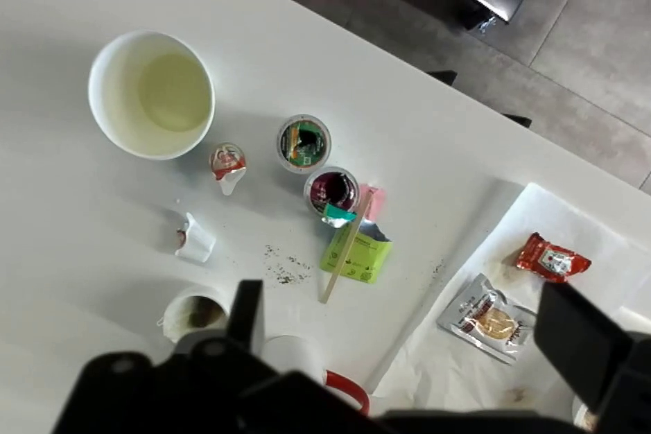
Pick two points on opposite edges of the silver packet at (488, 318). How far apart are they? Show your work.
Real size ~ 6.2 cm
Opposite edges: (474, 344), (502, 294)
Size in the image = sqrt((502 - 474)**2 + (344 - 294)**2) = 57 px
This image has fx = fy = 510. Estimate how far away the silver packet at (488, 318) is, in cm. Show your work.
Distance = focal length * real size / size in the image = 510 * 6.2 / 57 = 55.5 cm
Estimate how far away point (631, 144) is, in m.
1.32
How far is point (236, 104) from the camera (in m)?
0.47
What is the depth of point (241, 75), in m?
0.46
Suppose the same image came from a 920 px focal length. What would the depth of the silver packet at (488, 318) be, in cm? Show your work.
Distance = focal length * real size / size in the image = 920 * 6.2 / 57 = 100.1 cm
